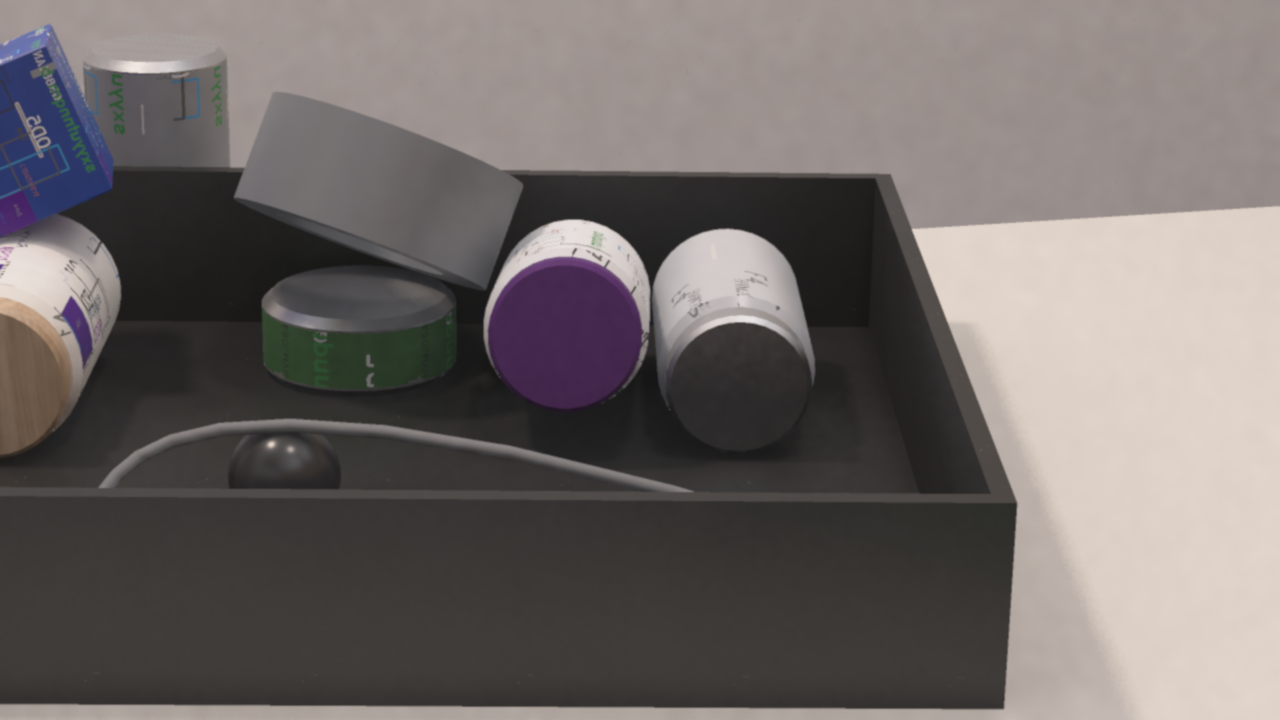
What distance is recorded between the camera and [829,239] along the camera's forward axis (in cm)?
131.7

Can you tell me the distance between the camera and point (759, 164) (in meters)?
1.83

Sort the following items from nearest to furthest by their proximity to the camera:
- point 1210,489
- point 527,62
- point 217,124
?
point 1210,489
point 217,124
point 527,62

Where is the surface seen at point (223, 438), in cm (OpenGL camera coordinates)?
(-17.2, -3.2, -118.2)

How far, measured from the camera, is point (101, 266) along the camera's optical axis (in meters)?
1.23

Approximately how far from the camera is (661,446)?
118.1 centimetres

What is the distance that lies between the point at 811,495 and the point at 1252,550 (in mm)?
238

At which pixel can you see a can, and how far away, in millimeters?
(359, 330), 1218 millimeters

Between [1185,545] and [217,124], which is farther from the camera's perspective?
[217,124]

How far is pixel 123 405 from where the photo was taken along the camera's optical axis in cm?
121.7

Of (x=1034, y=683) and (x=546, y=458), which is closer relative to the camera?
(x=1034, y=683)

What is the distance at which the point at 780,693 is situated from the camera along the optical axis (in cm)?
95.9

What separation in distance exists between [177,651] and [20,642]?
5.2cm

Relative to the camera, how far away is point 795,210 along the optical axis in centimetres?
131.2

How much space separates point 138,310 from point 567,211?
0.20 m

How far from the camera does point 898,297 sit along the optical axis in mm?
1214

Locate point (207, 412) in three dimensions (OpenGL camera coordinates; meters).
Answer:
(-0.183, -0.022, -1.210)

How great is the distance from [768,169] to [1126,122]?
0.25 m
